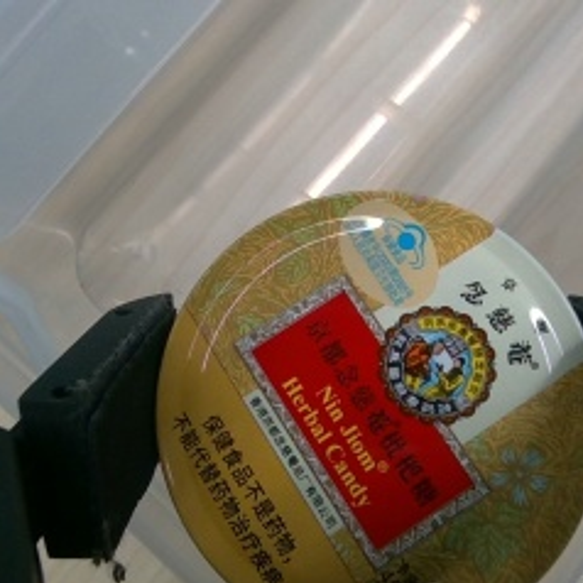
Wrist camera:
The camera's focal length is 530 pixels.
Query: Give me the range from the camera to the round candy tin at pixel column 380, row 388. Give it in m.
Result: Around 0.078 m.
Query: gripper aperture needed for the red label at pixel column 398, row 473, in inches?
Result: Around 0.5 in.
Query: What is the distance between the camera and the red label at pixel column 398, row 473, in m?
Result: Around 0.077 m.
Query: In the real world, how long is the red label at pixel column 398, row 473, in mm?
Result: Around 34 mm.
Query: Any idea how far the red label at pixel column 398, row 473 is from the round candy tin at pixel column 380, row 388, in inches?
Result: Around 0.5 in.
